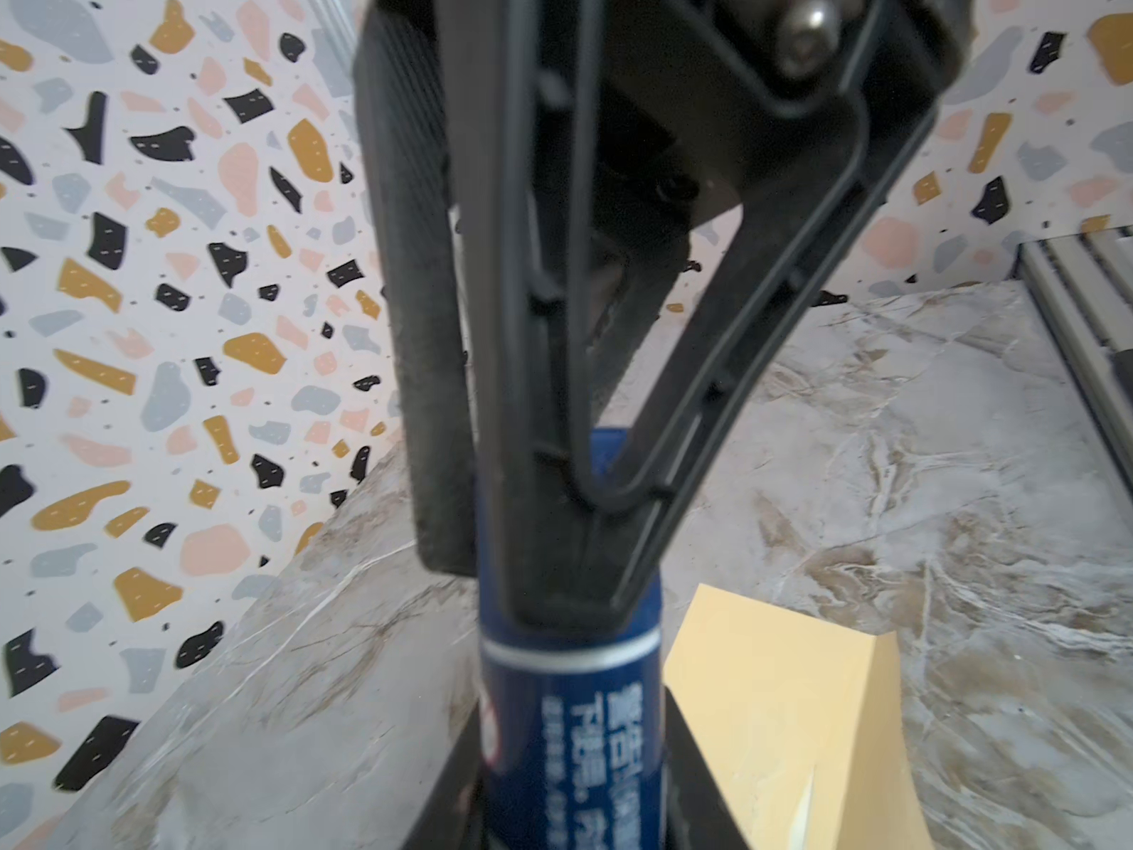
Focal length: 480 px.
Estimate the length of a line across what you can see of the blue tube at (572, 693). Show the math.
Real size ≈ 2.5 cm
Edges: (480, 695), (662, 692)
Size in the image = √((662 - 480)² + (695 - 692)²) = 182 px
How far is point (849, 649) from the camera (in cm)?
28.0
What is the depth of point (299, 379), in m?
0.582
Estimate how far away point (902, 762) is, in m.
0.236
